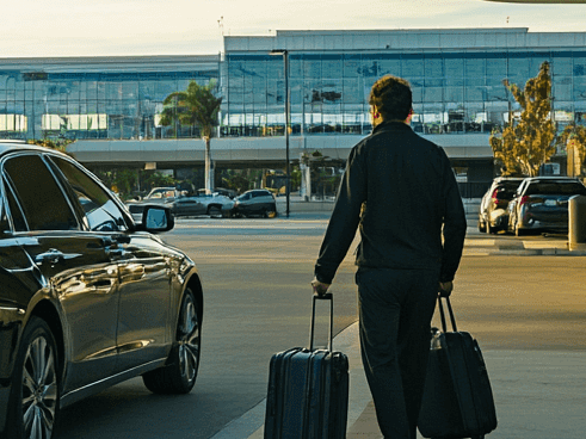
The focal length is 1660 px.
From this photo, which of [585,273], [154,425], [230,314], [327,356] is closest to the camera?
[327,356]

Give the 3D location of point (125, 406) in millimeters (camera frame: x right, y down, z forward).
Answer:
(-991, 1104, 9905)

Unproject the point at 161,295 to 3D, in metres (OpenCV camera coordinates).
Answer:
(-0.77, 0.44, 9.74)

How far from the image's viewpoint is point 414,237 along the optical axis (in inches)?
285

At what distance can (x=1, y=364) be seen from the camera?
23.7 ft

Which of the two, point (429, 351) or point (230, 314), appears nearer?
point (429, 351)

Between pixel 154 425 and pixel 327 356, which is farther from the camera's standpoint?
pixel 154 425

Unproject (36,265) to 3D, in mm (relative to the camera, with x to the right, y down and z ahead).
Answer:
(-1194, 213, 7728)

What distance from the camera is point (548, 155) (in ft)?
214

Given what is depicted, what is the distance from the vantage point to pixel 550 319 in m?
15.9

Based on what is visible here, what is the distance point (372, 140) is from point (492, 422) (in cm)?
153

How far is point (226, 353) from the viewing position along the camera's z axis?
42.2 ft

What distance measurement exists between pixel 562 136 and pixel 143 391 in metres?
59.3

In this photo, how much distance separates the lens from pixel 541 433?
8467 mm

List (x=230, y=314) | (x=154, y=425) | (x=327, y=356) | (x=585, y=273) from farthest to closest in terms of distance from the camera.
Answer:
1. (x=585, y=273)
2. (x=230, y=314)
3. (x=154, y=425)
4. (x=327, y=356)

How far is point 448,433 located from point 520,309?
30.9ft

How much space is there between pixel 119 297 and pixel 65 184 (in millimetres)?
677

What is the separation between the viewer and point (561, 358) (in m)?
12.1

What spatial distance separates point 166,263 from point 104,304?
1285 millimetres

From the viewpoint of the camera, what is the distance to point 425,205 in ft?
23.8

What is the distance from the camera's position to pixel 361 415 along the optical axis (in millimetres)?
9234

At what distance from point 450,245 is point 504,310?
9.72 meters

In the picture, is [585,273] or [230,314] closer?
[230,314]
